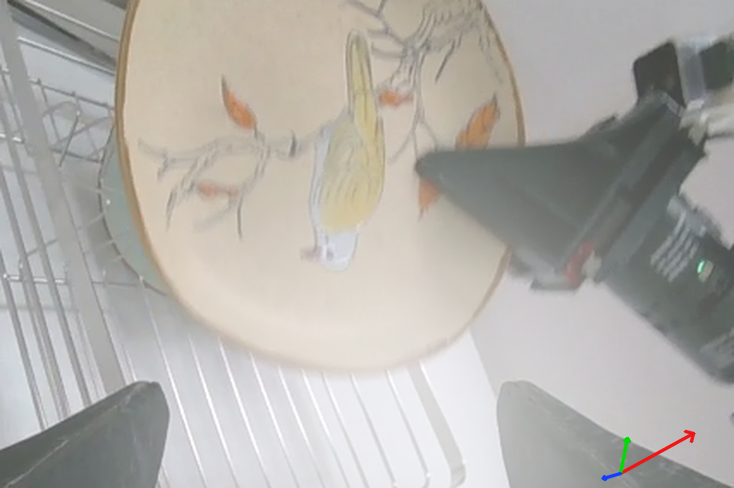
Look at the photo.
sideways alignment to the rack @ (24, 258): 207 millimeters left
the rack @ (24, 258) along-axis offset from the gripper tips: 222 millimeters
